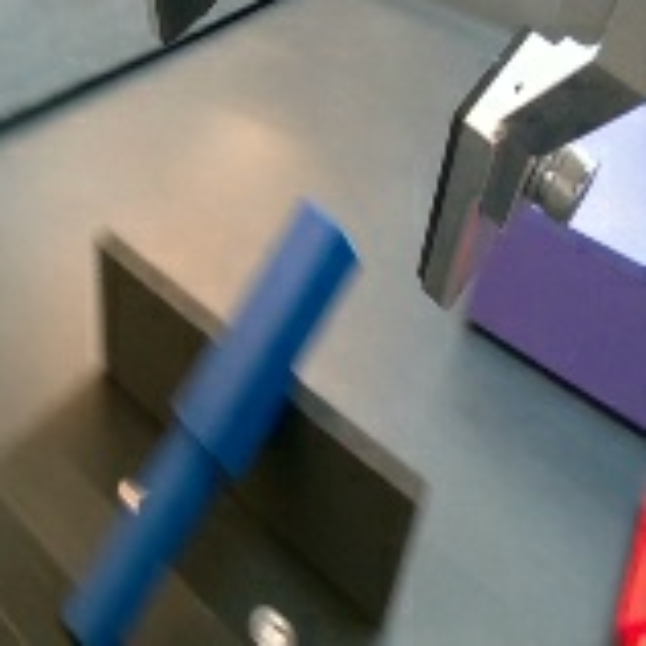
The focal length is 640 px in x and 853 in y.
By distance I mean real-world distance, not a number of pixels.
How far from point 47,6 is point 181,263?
165mm

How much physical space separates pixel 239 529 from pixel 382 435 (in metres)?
0.07

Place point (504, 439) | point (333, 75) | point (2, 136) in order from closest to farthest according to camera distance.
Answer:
point (504, 439) → point (2, 136) → point (333, 75)

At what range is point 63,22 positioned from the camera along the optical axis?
35.3cm

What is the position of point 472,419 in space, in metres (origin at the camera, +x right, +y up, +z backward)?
(0.057, -0.027, -0.256)

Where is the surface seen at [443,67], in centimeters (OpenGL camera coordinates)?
(8.7, 14.0, -46.3)

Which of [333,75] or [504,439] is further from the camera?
[333,75]

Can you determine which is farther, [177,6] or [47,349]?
[47,349]

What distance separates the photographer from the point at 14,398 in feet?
0.73

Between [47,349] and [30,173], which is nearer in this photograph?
[47,349]

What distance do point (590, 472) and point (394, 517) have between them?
0.373 ft

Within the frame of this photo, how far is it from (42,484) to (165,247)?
0.370 ft

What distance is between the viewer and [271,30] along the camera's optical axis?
458 mm

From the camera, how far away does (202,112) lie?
0.37m

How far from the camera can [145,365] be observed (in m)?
0.21

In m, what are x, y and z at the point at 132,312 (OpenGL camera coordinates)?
(-0.062, 0.003, -0.206)

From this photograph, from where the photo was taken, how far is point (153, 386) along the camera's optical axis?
0.21 m

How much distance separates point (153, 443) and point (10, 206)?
138mm

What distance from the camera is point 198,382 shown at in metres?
0.16

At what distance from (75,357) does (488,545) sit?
158mm

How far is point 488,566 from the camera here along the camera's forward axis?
218mm

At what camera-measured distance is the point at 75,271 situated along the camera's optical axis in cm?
26.9

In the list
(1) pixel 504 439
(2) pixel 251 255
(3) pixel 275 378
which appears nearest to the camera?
(3) pixel 275 378
